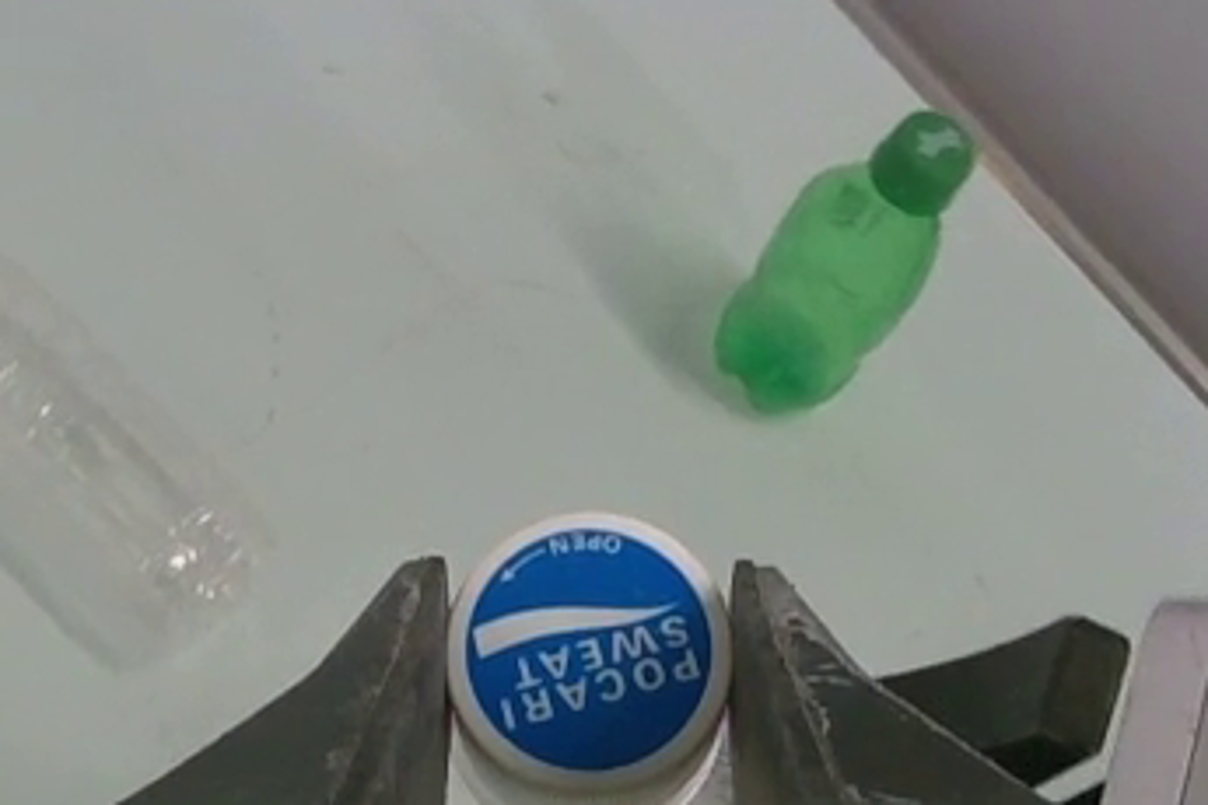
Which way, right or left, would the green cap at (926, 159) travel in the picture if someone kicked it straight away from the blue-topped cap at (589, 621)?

right

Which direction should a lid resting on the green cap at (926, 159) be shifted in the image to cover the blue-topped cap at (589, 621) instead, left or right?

left

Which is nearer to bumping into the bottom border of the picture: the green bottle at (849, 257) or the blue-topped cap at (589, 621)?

the blue-topped cap

